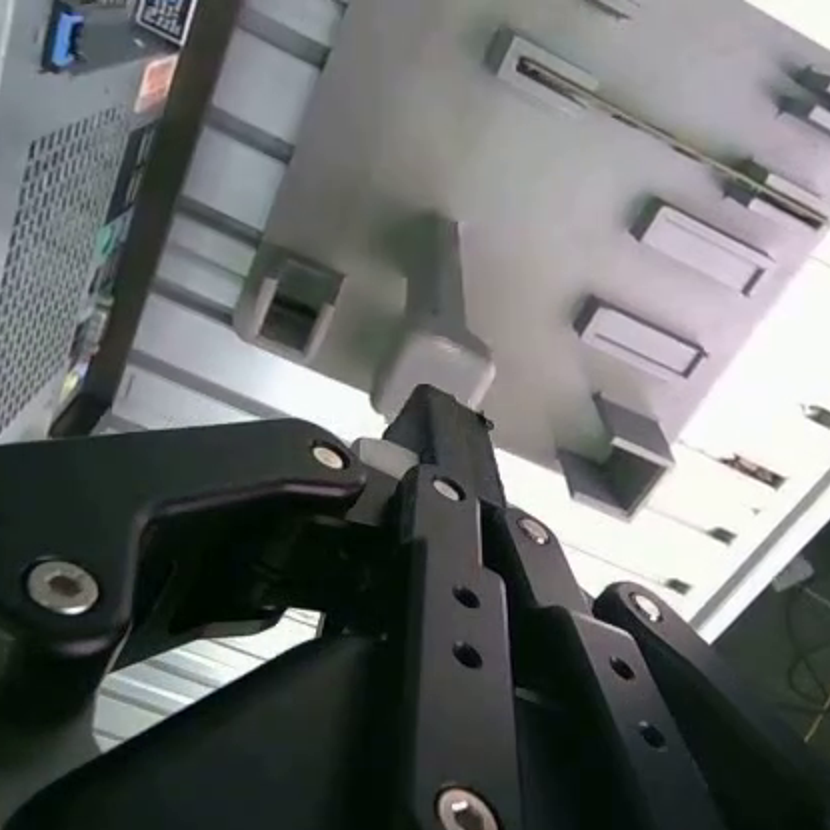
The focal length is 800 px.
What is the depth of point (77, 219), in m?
0.26
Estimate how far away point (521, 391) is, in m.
0.38
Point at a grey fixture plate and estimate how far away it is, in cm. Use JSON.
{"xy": [413, 131], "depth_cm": 31.7}
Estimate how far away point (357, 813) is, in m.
0.07
